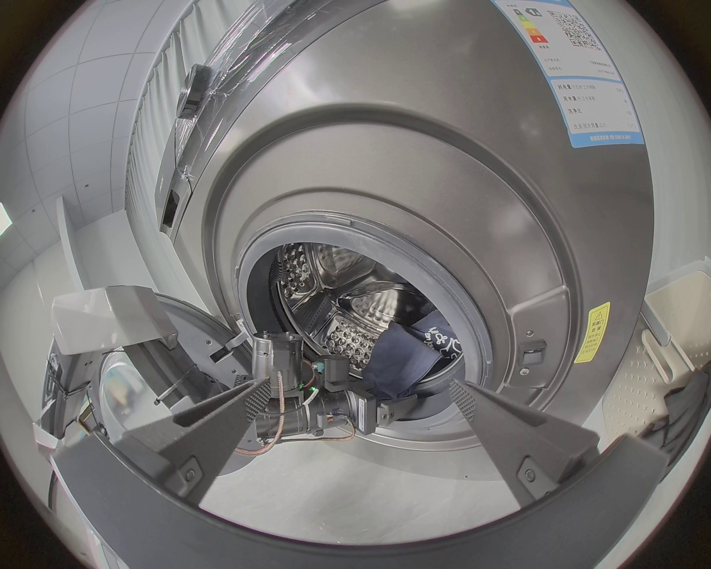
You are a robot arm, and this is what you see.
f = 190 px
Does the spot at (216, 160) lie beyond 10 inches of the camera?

Nope.

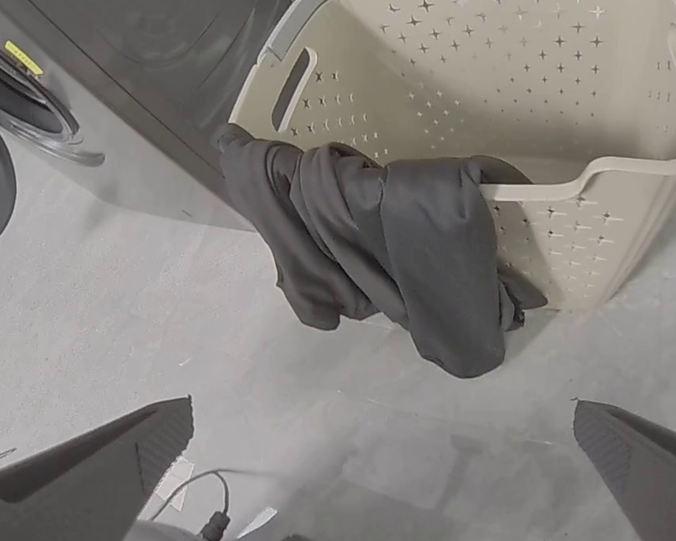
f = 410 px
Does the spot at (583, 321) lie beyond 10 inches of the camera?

Yep.

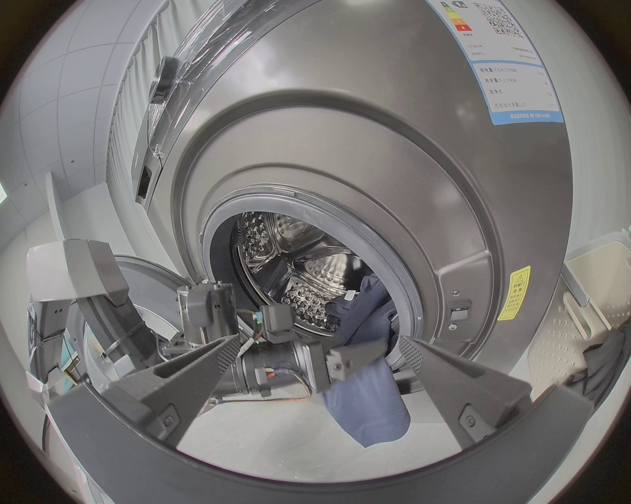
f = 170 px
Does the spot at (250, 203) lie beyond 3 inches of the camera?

Yep.

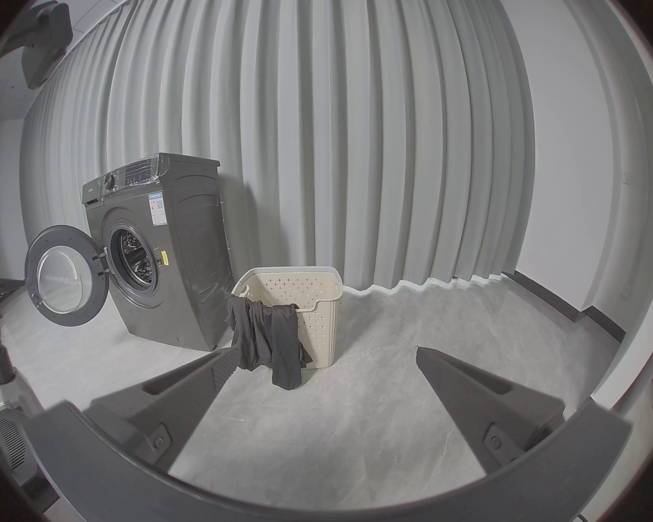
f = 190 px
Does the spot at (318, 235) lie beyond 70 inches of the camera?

Nope.

